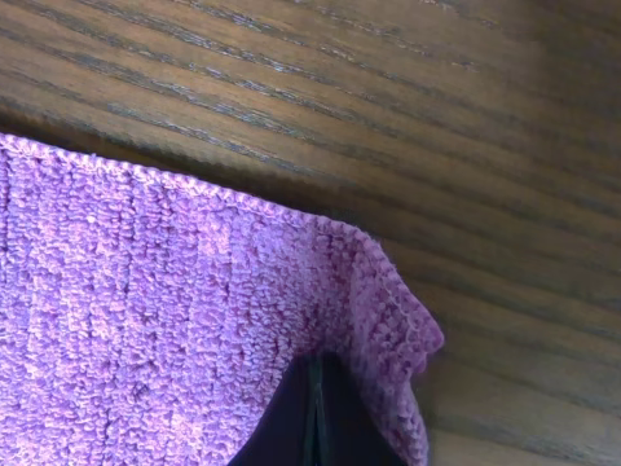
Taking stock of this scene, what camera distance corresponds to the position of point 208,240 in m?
0.090

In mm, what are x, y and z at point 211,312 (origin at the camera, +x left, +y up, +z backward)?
(22, -18, -93)

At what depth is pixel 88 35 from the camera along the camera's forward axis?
0.090 meters

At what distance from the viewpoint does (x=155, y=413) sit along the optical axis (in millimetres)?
97

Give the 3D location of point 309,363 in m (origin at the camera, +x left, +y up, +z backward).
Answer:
(0.000, -0.027, -0.087)

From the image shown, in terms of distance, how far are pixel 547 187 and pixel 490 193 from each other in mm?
12

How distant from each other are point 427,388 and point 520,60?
0.075 m

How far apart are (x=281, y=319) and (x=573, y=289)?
65 mm

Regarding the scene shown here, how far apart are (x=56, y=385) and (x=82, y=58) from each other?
2.92 inches

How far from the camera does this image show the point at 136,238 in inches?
3.57

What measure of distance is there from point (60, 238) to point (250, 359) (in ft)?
0.162

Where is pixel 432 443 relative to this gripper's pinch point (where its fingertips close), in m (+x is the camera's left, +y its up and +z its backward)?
(-0.029, -0.015, -0.004)

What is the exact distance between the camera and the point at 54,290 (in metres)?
0.093

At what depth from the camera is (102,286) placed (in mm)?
93

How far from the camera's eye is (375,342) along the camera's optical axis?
86mm

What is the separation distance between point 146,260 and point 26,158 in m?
0.033

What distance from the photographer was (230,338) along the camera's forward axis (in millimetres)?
93

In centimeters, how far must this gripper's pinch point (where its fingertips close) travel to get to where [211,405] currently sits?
2.3

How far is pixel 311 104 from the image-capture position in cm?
9.0

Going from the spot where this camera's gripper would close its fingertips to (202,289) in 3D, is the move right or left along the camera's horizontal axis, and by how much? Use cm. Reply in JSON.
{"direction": "left", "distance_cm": 2.3}

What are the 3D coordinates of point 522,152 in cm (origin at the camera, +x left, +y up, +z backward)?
(-4.5, 1.7, -8.9)
